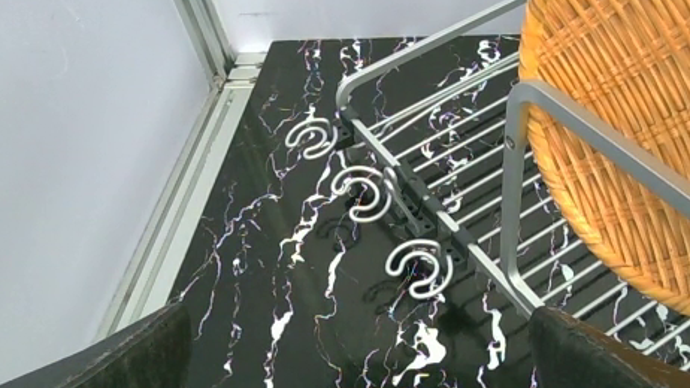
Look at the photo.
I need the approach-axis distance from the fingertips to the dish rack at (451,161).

I'd say 35.5 centimeters.

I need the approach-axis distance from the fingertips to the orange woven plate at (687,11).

I'd say 11.5 centimeters.

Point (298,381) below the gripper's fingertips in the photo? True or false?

True.

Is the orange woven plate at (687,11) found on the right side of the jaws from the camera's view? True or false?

true

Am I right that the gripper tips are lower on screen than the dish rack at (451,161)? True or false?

True.

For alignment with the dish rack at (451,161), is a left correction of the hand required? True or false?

false

